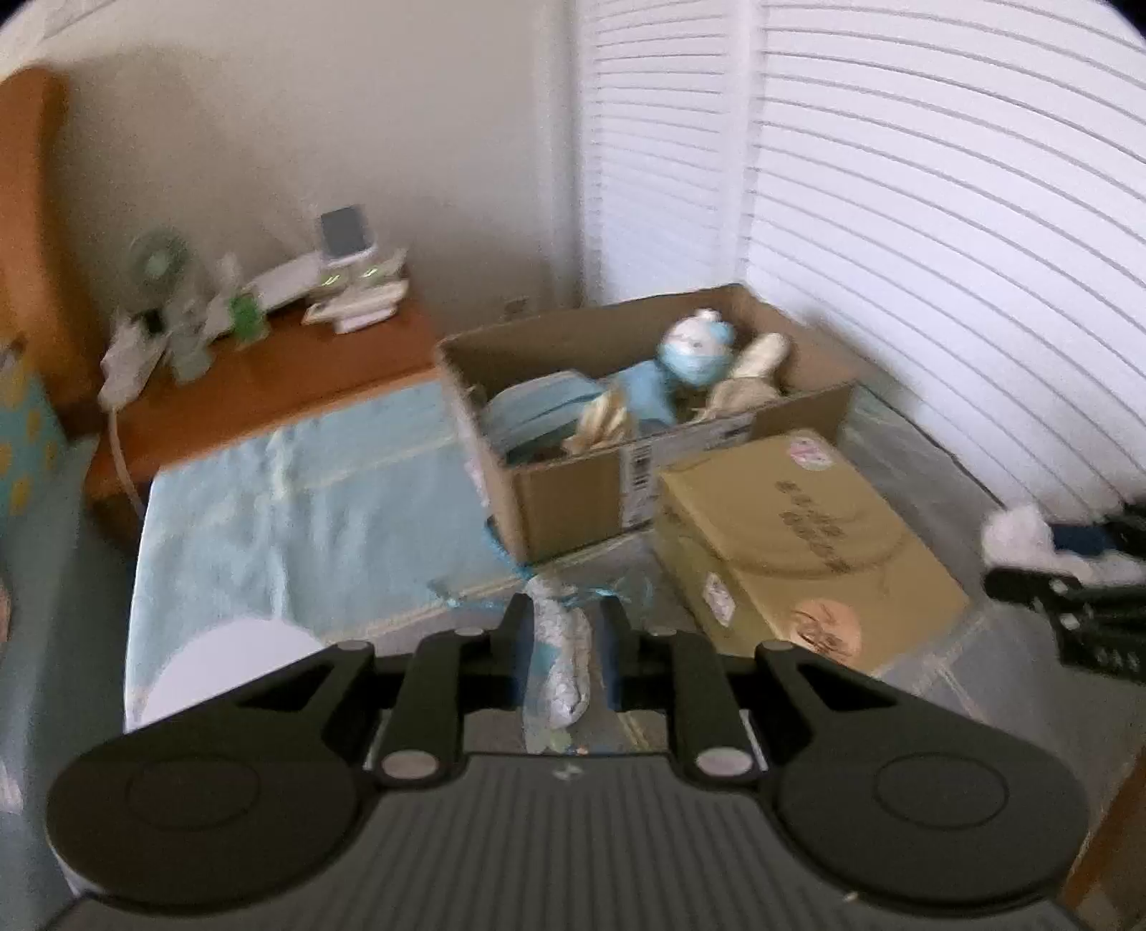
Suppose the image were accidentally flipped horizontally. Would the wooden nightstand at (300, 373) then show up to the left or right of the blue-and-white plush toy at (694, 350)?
Right
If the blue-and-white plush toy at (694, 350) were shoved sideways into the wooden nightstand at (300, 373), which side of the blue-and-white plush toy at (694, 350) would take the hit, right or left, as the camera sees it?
Left
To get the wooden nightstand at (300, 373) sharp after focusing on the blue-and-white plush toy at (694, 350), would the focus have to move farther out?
Yes
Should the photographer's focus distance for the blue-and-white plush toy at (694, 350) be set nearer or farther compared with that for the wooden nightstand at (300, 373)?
Nearer
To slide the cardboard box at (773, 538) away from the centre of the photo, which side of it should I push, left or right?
Left
